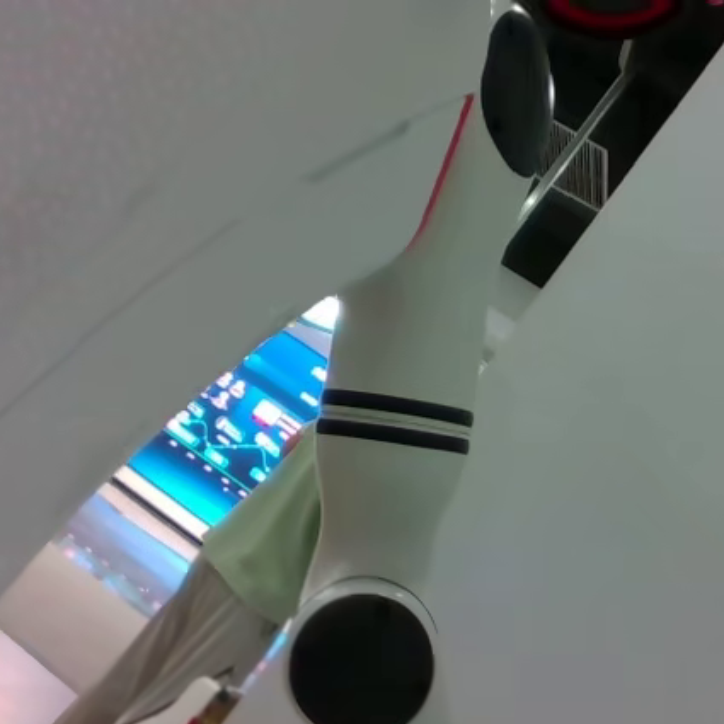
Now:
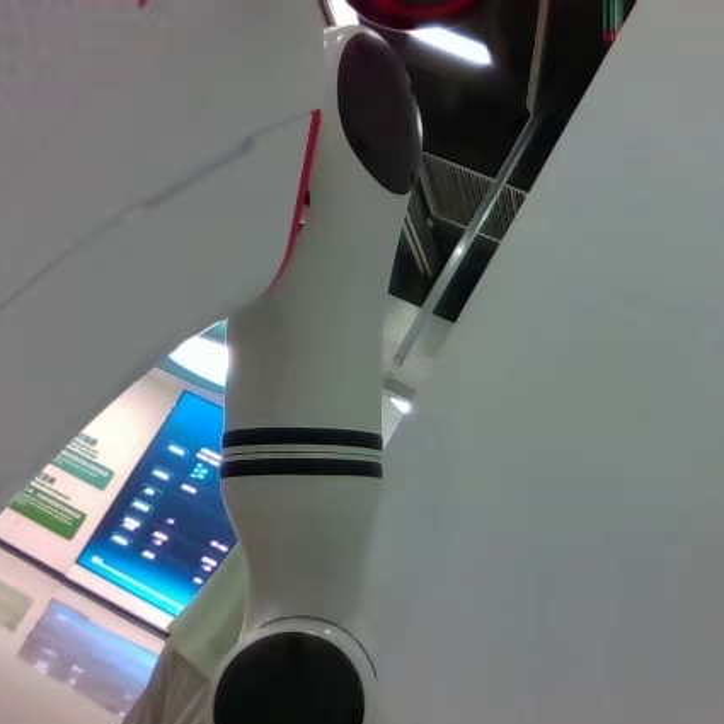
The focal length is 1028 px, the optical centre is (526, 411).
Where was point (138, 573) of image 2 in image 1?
[174, 476]
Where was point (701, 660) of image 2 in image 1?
out of view
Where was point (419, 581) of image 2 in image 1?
[474, 547]
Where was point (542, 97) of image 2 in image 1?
[636, 54]
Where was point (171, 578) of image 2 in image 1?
[208, 486]
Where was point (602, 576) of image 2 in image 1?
[655, 568]
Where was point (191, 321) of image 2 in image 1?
[319, 289]
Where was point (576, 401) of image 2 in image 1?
[652, 390]
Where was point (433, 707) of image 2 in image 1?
[473, 672]
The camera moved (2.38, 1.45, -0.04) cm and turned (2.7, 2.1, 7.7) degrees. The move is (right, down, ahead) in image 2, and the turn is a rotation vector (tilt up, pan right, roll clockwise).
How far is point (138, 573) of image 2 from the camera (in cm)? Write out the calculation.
Match in image 1: (174, 476)
Lens distortion: small
Without the rotation = (174, 476) rotated by (-2.7, -2.1, -7.7) degrees = (145, 576)
Parallax in x = 145 - 138 = 7 px, too small to triangulate
Estimated depth: about 353.9 cm
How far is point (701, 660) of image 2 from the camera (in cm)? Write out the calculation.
Match in image 1: out of view, so can't triangulate
Estimated depth: about 59.9 cm
